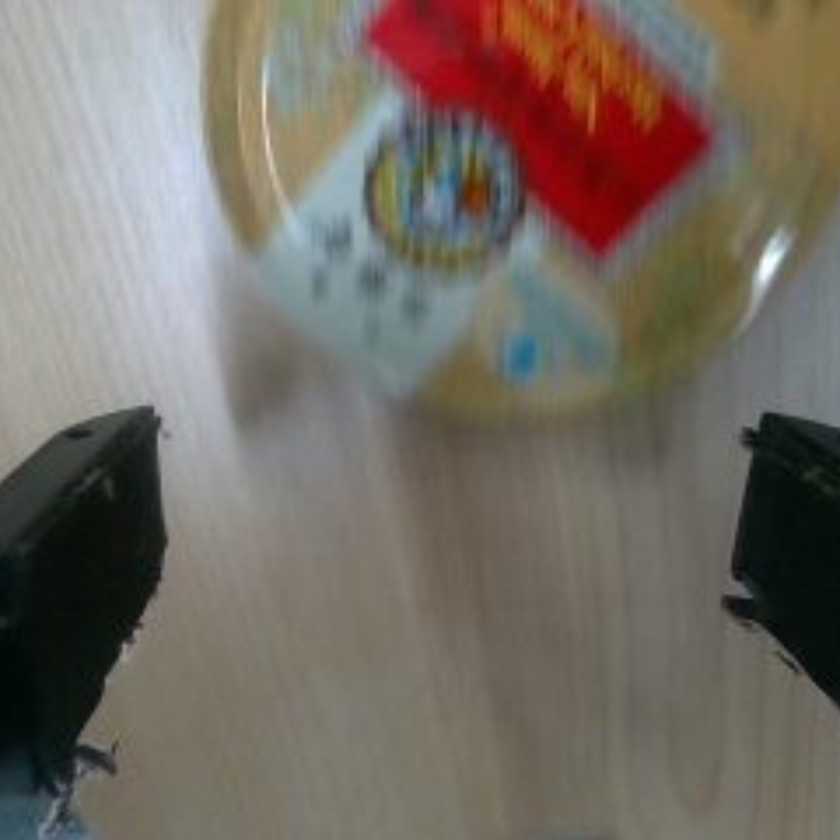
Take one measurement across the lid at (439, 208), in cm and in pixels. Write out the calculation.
True size: about 6.6 cm
Edge pixels: (229, 208), (827, 208)
Size in the image = 827 - 229 = 598 px
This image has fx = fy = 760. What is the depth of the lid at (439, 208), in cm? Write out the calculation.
Depth = focal length * true size / size in the image = 760 * 6.6 / 598 = 8.4 cm
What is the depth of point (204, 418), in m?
0.126
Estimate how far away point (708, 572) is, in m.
0.126
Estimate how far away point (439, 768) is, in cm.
14.7
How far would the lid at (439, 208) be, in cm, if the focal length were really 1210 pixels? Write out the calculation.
Depth = focal length * true size / size in the image = 1210 * 6.6 / 598 = 13.4 cm
